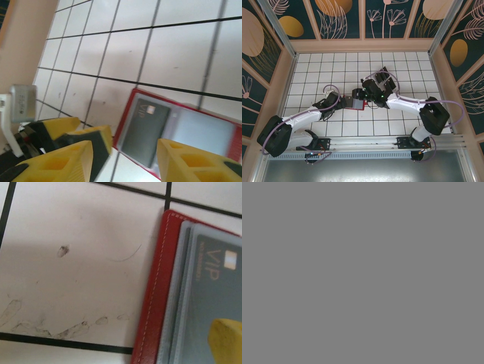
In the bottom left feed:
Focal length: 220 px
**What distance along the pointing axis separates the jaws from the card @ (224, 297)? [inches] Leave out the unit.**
1.5

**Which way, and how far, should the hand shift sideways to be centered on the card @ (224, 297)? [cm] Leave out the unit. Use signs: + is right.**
+7.7

